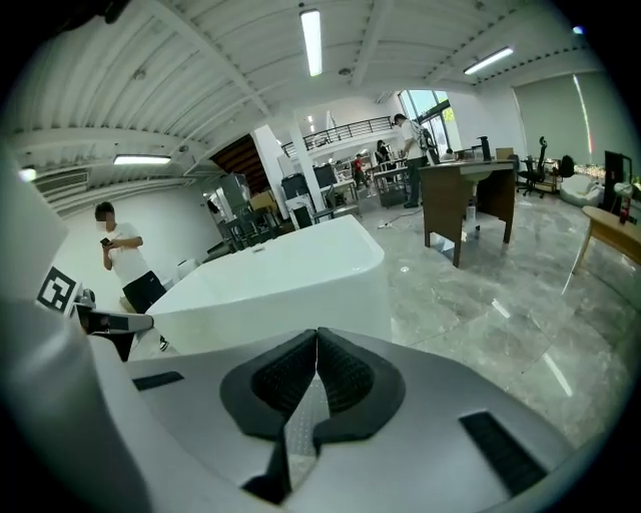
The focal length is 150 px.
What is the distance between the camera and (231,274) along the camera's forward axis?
1091 millimetres

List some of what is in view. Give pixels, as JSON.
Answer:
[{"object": "bathtub", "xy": [280, 281]}]

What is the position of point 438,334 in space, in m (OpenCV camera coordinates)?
(0.616, 0.411, 0.602)

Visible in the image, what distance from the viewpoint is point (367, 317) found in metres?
0.47

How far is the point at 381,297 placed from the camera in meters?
0.44

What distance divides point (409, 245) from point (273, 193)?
3.06m

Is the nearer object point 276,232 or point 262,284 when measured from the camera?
point 262,284

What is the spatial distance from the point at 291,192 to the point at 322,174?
79.0 centimetres

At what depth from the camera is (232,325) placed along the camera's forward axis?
1.657 feet

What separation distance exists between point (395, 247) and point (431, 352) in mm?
1138

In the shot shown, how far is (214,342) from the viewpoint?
58.0cm

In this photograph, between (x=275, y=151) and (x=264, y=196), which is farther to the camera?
(x=275, y=151)

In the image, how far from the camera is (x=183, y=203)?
3.29 metres

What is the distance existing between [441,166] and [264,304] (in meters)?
1.32

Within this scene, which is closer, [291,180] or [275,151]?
[291,180]

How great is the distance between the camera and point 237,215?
3401 mm

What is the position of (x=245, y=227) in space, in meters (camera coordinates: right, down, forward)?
(-1.729, -0.625, 3.409)

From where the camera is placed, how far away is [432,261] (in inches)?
43.84
